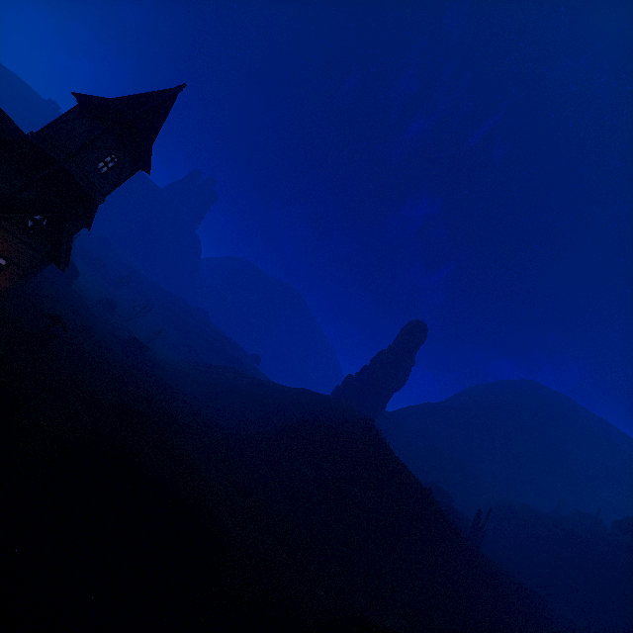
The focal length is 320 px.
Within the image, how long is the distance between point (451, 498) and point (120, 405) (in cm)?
5208

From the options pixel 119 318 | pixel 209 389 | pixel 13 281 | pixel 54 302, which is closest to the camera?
pixel 13 281

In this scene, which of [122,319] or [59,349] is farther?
[122,319]

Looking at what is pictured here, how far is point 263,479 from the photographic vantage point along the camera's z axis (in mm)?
29828

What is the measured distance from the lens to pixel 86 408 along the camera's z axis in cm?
1828

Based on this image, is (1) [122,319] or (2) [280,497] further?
(1) [122,319]

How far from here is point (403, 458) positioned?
229 feet

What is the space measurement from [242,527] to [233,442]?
51.7 feet

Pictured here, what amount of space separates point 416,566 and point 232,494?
15.9 metres

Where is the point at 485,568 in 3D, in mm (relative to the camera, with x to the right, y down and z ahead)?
(16509, 24642, 30984)

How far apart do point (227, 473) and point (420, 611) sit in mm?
17319

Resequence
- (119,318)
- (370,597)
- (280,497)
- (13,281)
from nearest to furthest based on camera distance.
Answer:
(13,281), (370,597), (280,497), (119,318)

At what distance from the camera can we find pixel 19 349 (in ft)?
61.8

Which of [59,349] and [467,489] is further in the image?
[467,489]

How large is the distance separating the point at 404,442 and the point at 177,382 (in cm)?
5535

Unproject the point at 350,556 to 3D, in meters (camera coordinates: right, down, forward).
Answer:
(2.59, 18.20, 24.02)

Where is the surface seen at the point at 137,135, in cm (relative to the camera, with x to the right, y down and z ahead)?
(-1163, -1183, 2062)

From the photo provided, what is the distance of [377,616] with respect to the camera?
68.5ft

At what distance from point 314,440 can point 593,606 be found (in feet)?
118

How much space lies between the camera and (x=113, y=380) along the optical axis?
27.0 m

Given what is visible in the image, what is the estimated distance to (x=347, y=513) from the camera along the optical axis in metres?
26.9

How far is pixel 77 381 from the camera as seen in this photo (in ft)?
68.9

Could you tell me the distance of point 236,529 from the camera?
60.6ft
